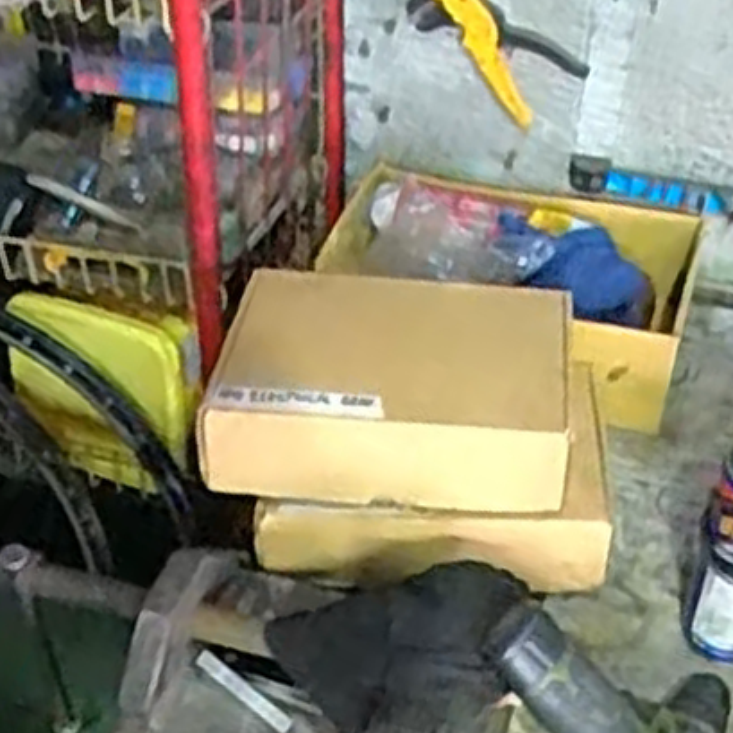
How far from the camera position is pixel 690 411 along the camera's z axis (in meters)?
1.140

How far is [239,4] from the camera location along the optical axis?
111.6cm

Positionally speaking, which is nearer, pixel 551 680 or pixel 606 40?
pixel 551 680

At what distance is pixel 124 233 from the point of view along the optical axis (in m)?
1.121

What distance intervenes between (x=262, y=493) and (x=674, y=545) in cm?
35.1

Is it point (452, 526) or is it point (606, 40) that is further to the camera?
point (606, 40)

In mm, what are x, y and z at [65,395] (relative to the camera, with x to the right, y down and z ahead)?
(-316, 30, 1338)

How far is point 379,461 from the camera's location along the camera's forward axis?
3.015ft

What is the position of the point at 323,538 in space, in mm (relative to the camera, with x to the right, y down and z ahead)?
(-32, 132, 947)

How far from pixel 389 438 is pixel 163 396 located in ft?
1.387

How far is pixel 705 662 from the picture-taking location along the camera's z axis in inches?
36.70

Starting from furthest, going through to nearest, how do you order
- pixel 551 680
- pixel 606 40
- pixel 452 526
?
1. pixel 606 40
2. pixel 452 526
3. pixel 551 680

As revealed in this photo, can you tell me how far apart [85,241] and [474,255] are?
356 millimetres

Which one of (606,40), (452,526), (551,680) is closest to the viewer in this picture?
(551,680)

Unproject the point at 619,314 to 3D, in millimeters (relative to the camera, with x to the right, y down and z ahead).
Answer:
(236, -49, 1123)

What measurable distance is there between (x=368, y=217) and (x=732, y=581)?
1.691ft

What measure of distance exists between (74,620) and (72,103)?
0.626m

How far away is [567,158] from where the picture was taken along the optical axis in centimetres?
122.0

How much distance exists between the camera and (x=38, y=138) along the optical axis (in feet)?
4.285

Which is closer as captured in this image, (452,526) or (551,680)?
(551,680)

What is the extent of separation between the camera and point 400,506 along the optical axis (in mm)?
932

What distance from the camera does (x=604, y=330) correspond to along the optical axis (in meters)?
1.062

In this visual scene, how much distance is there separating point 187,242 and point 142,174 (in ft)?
0.334
